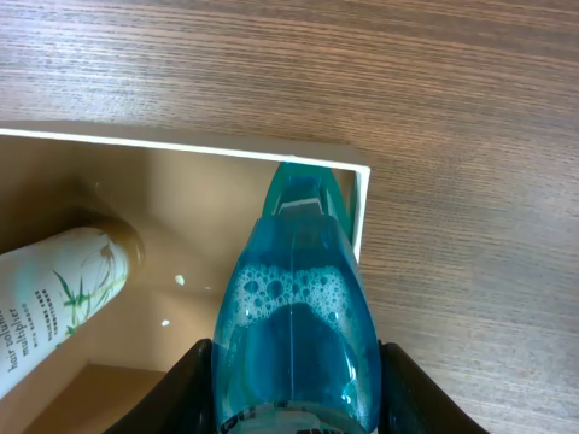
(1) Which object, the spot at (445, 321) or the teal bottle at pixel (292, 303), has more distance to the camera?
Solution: It would be the spot at (445, 321).
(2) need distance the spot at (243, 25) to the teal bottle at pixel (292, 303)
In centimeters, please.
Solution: About 21.0 centimeters.
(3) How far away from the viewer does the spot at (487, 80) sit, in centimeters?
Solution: The camera is 23.0 centimeters from the spot at (487, 80).
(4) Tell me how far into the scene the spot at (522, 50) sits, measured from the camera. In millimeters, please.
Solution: Estimated at 224 millimeters.
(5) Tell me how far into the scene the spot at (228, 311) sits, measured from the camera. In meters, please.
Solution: Around 0.081 meters.
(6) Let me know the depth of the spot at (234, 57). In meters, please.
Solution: Roughly 0.241 meters from the viewpoint.
